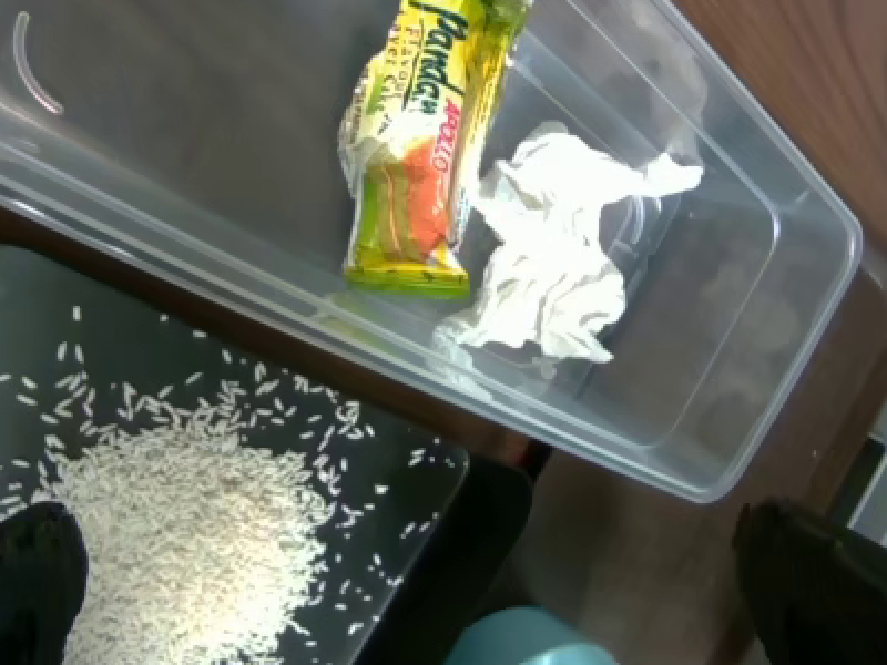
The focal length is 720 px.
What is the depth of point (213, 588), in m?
0.312
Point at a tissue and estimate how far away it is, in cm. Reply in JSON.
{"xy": [564, 271], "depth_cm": 31.1}
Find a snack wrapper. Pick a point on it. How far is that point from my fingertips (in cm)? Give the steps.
Where the fingertips would meet: at (397, 538), depth ~ 9.5 cm
Snack wrapper: at (433, 127), depth ~ 25.0 cm
Forward = object depth - fingertip depth = 25.0 - 9.5 = 15.5 cm
Right of the fingertips ~ 1.1 cm
Down from the fingertips ~ -8.8 cm
Distance = sqrt(forward**2 + right**2 + down**2) = sqrt(15.5**2 + 1.1**2 + (-8.8)**2) = 17.9 cm
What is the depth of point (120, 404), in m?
0.269
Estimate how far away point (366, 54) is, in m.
0.282
